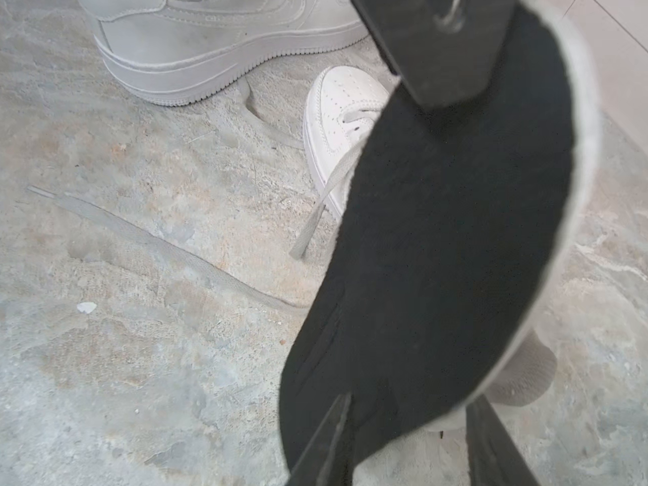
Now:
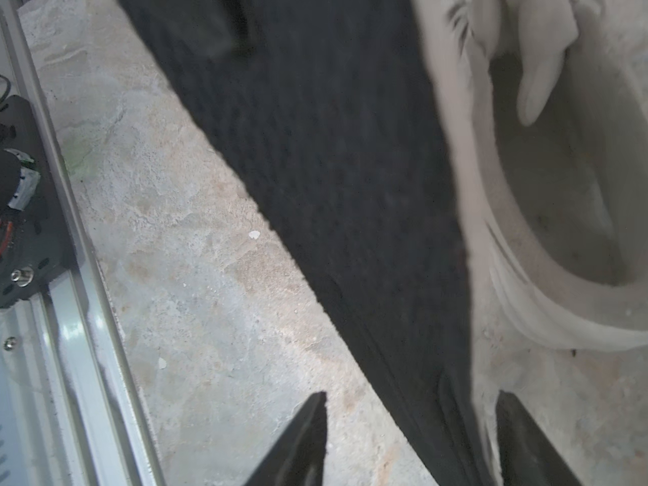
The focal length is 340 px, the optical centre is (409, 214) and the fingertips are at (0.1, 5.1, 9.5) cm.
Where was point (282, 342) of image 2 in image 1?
[107, 456]
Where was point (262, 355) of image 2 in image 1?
[69, 479]
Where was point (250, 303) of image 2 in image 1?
[61, 403]
